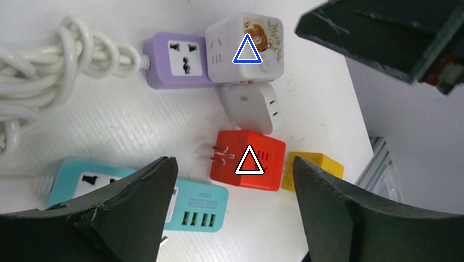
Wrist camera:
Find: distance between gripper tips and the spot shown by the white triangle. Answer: 9.5 cm.
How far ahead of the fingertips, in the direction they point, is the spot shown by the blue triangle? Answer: 10.4 cm ahead.
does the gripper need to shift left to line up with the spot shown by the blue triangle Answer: No.
